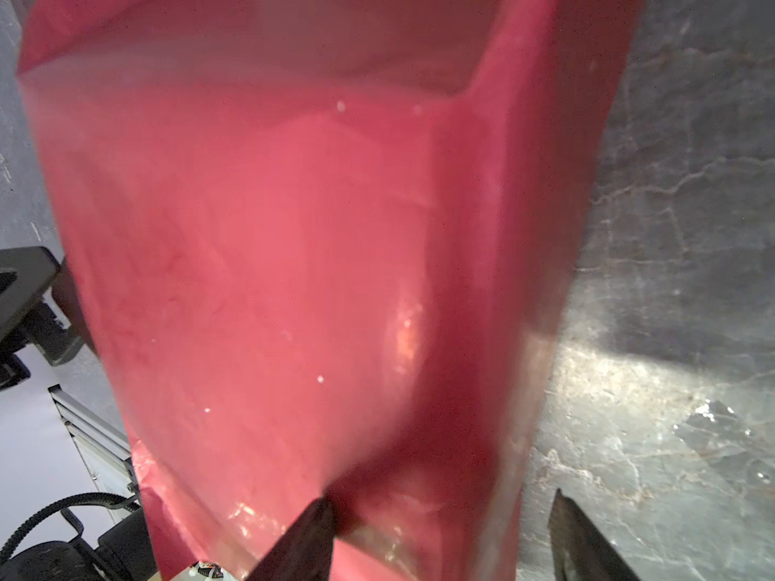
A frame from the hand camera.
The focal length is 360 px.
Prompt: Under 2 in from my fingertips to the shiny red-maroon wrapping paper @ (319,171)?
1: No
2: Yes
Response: 1

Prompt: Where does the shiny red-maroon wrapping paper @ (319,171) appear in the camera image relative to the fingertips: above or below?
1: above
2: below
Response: 1

